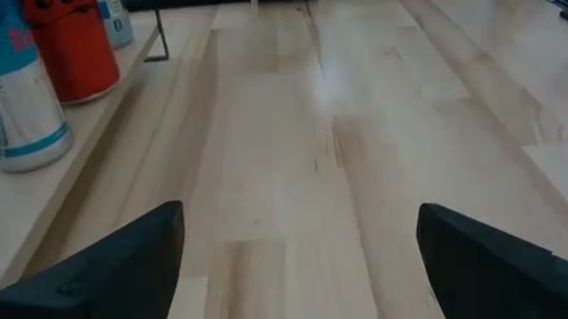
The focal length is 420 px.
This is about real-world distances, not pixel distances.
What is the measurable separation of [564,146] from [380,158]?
0.14 m

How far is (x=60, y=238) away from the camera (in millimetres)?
275

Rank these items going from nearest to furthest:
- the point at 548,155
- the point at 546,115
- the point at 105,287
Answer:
1. the point at 105,287
2. the point at 548,155
3. the point at 546,115

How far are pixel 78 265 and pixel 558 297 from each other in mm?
76

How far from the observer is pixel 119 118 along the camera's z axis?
396 mm

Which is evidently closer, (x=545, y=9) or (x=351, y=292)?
(x=351, y=292)

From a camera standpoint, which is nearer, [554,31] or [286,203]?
[286,203]

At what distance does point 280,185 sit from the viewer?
0.31 metres

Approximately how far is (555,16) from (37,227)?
24.33 inches

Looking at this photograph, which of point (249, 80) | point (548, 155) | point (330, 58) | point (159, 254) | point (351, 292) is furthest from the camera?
point (330, 58)

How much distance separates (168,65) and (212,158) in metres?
0.20

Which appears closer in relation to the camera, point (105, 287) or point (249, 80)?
point (105, 287)

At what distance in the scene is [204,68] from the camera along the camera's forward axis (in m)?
0.48

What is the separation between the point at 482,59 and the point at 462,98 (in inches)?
3.64

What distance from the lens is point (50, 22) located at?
0.935 ft

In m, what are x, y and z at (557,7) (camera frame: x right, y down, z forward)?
(0.368, -0.206, 0.560)

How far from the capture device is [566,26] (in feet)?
1.66

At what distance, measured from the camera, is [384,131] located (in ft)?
1.16

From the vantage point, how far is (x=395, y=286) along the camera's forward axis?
0.23m

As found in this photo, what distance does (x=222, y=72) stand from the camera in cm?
46.4

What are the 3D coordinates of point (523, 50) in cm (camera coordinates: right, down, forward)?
(26.6, -12.1, 46.1)

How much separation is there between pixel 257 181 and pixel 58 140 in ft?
0.45

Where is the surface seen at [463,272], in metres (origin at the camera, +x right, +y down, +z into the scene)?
(0.038, 0.024, 0.089)
